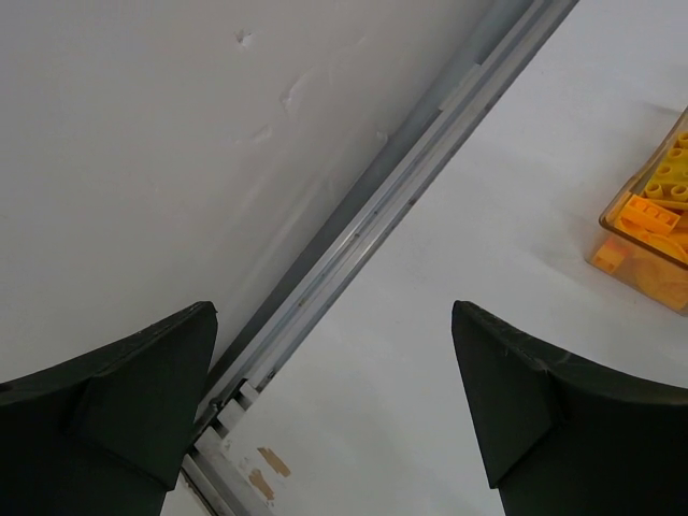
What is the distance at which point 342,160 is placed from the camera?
0.419 metres

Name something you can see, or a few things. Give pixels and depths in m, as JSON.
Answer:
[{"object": "white side wall", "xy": [161, 140], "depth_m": 0.255}, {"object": "metal rail", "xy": [355, 247], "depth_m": 0.390}]

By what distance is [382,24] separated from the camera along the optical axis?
0.356 m

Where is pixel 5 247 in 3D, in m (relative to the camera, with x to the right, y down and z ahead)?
(-0.180, -0.009, 0.219)

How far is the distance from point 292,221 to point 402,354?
0.552 feet

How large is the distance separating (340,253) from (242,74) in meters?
0.183

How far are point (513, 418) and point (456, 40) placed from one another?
0.488 metres

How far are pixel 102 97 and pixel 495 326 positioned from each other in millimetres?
221

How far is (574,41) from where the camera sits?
384 millimetres

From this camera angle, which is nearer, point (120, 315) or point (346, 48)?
point (120, 315)

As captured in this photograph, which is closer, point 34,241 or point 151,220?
point 34,241

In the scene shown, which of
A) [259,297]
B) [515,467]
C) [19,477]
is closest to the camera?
[19,477]

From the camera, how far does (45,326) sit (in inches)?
10.31

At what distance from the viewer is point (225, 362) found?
1.353 ft

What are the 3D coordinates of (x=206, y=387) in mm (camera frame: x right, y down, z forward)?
(-132, 116, 395)

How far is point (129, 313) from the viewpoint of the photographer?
12.21 inches

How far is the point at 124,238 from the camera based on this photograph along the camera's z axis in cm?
27.2

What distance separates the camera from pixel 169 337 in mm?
111
